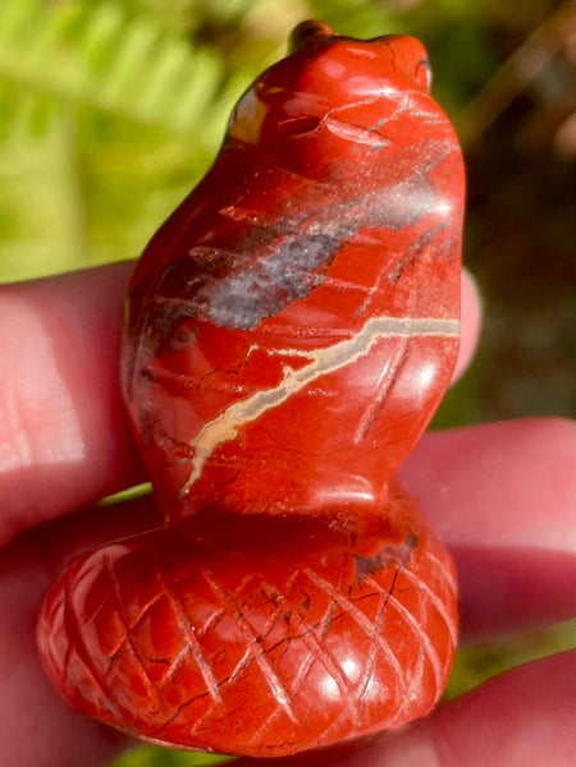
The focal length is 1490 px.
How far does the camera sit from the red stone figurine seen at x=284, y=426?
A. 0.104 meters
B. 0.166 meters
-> A.
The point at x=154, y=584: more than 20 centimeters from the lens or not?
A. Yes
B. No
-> B.
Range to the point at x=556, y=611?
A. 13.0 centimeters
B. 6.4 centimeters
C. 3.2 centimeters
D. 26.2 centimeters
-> A.
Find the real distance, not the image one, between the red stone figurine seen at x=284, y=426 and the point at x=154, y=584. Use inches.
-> 0.6 inches.
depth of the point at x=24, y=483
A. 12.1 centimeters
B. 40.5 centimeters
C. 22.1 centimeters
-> A.
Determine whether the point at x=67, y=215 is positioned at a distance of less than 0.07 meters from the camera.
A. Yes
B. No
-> B.
